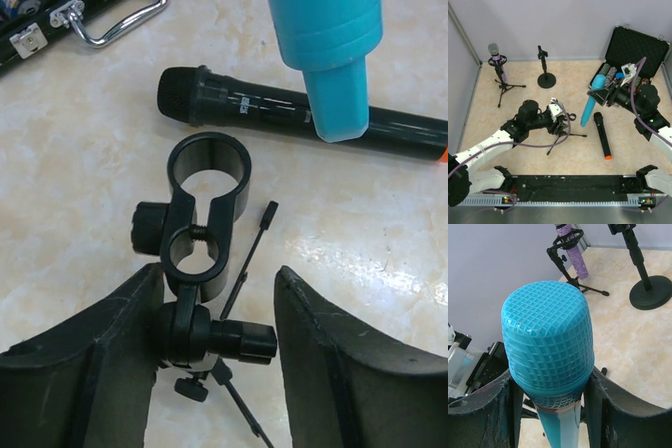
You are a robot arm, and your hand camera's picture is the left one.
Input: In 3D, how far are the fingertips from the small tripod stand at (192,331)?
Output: 34 millimetres
